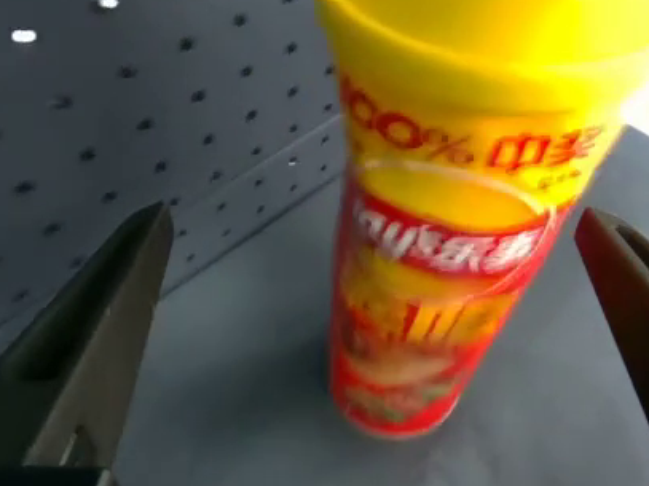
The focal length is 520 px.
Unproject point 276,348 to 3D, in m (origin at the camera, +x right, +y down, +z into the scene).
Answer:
(-0.026, 0.056, 0.278)

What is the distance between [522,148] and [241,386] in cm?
21.3

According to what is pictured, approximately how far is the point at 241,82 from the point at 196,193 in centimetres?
6.3

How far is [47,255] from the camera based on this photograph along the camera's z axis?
0.233 meters

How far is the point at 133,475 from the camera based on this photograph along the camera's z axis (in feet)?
0.790

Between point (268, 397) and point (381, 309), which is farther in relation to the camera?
point (268, 397)

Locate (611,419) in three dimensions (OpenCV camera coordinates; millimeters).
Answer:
(141, 87, 254)

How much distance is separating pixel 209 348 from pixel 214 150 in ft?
0.338

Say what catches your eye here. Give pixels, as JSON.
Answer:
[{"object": "upright red can", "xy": [452, 254]}]

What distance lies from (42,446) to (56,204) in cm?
17.4

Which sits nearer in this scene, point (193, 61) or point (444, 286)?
point (444, 286)

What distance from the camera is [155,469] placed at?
242mm

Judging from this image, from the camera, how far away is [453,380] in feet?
0.589

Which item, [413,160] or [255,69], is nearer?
[413,160]

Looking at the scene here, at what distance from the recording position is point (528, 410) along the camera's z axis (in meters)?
0.257

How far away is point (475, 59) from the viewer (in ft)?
0.249

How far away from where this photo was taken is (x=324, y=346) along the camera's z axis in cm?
28.0

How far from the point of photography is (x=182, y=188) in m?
0.265
